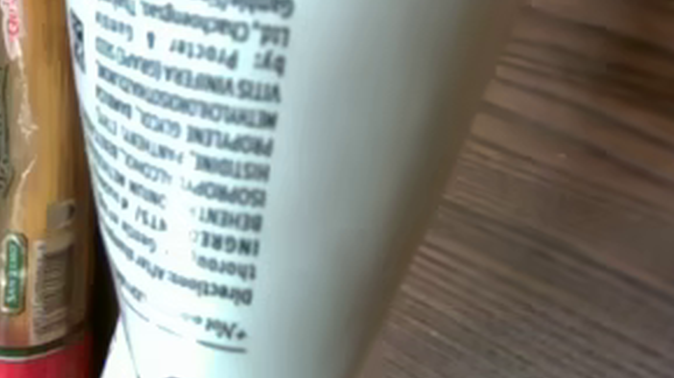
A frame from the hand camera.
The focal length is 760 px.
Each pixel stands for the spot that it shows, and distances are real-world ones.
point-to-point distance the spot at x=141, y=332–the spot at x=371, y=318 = 1.9 centimeters
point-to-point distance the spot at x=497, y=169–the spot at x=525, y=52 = 3.6 centimeters
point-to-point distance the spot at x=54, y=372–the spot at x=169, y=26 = 29.5 centimeters
